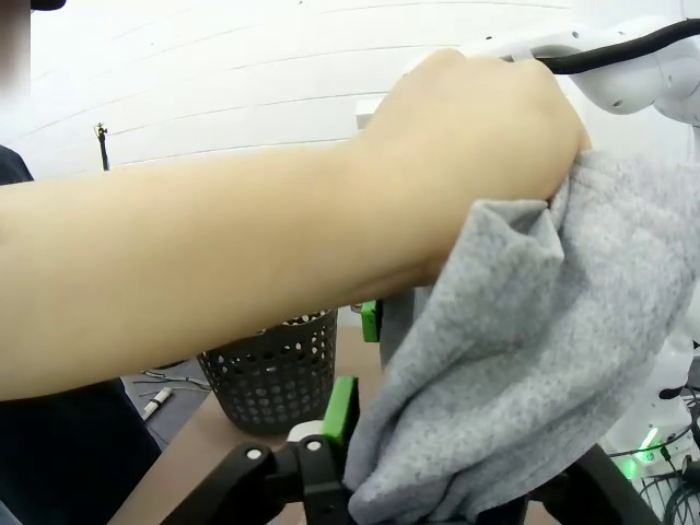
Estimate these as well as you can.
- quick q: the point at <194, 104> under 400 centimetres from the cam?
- Yes.
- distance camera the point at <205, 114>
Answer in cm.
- Around 172.9 centimetres.
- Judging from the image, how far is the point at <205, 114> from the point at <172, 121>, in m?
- Around 0.208 metres.
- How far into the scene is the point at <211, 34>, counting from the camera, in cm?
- Around 158.2 centimetres.
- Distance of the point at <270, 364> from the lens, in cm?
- Around 49.9 centimetres.
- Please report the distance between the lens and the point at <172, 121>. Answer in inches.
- Around 70.1 inches.
